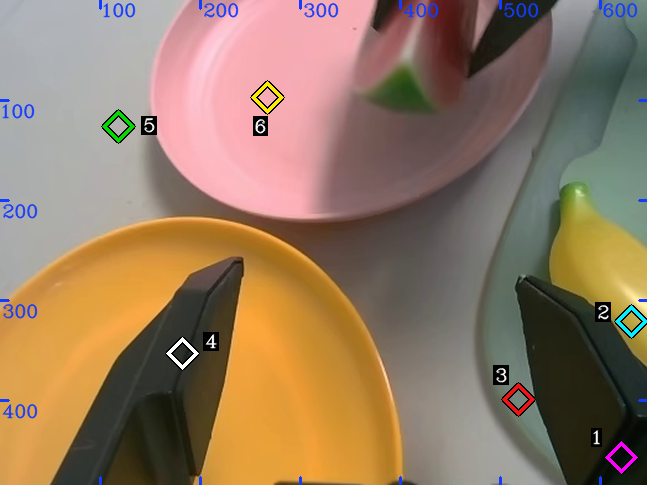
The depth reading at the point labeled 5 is 29.2 cm.
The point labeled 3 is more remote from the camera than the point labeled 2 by 2.3 cm.
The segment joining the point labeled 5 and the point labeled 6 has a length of 9.5 cm.
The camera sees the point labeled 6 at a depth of 26.4 cm.
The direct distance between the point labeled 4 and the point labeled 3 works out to 13.7 cm.
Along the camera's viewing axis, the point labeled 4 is 8.6 cm out.
